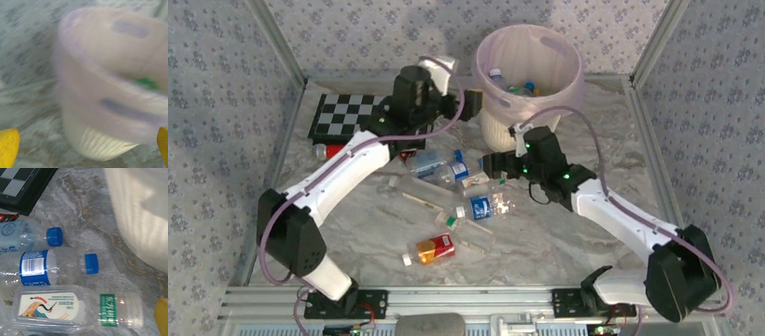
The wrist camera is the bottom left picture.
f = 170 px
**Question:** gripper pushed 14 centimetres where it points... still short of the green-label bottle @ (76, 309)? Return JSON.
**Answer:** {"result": false}

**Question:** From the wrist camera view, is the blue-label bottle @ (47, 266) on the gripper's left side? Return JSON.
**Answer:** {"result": true}

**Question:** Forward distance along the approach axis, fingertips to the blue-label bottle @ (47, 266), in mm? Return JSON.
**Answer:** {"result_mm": 127}

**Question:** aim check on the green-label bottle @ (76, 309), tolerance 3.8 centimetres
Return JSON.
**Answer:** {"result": false}

